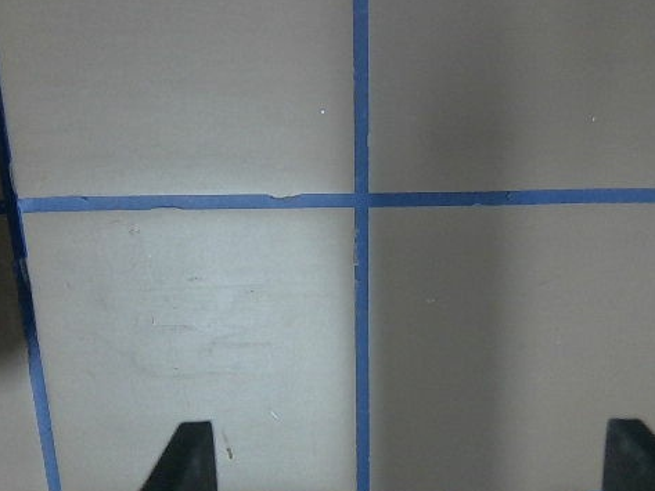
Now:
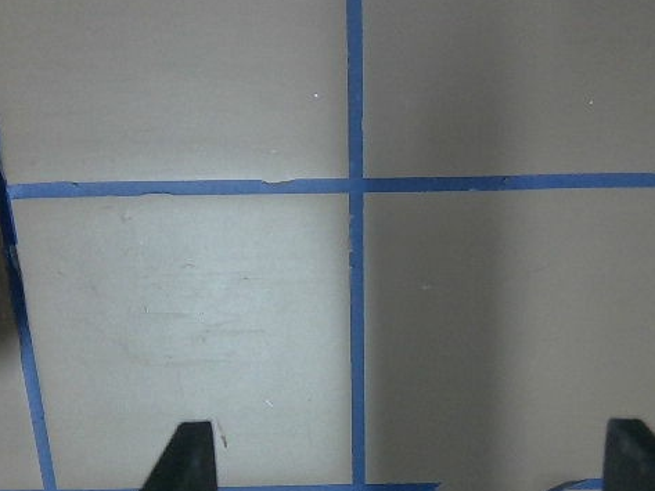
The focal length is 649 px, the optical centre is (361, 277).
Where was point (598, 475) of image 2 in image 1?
[600, 485]
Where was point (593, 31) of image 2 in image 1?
[595, 49]
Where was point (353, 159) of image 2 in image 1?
[359, 174]
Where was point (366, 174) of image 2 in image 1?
[371, 189]
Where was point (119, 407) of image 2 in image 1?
[126, 418]
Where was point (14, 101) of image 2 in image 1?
[26, 117]
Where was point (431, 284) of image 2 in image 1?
[435, 297]
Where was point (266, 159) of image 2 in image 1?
[273, 174]
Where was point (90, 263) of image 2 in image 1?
[99, 276]
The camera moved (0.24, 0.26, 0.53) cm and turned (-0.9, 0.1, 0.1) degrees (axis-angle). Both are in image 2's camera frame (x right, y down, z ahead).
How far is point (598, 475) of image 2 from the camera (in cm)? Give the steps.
Match in image 1: (600, 485)
Lens distortion: small
Without the rotation = (600, 485) rotated by (0.9, -0.1, -0.1) degrees = (598, 473)
Shift in y = 473 - 475 = -2 px, too small to triangulate
Depth by eye ≈ 48.8 cm
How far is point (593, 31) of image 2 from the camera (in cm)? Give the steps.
Match in image 1: (595, 49)
Lens distortion: small
Without the rotation = (595, 49) rotated by (0.9, -0.1, -0.1) degrees = (595, 37)
Shift in y = 37 - 31 = 6 px, too small to triangulate
Depth by eye ≈ 40.0 cm
